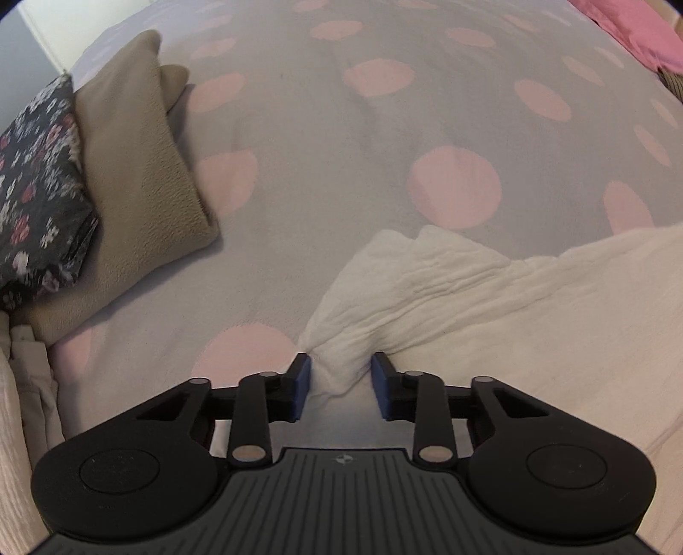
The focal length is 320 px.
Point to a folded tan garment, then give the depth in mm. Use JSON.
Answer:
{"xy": [141, 183], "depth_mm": 172}

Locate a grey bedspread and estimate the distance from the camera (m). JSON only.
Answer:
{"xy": [299, 140], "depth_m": 0.240}

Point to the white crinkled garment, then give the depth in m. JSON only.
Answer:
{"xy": [490, 299], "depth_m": 0.164}

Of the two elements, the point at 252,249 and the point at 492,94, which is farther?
the point at 492,94

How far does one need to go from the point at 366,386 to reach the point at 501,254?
12.1 cm

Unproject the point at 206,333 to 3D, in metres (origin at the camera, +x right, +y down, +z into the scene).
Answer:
(-0.088, 0.028, 0.189)

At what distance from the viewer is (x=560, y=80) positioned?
267mm

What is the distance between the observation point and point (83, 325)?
197 millimetres

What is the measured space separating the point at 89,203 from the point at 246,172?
0.126 m

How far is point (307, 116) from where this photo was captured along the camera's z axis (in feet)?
0.821

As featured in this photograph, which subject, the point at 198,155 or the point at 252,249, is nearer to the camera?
the point at 252,249

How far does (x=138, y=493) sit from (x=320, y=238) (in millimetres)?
180

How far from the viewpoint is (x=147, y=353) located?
0.187 meters

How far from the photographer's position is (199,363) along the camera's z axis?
0.182 meters

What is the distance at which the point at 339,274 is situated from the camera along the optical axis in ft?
0.624

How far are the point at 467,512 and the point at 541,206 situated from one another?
0.228 metres

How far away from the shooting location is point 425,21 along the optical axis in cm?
32.1

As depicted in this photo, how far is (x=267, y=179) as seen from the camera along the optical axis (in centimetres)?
22.7

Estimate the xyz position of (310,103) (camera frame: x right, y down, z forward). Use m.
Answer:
(-0.031, -0.171, 0.257)

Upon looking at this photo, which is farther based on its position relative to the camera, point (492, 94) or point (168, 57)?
point (168, 57)
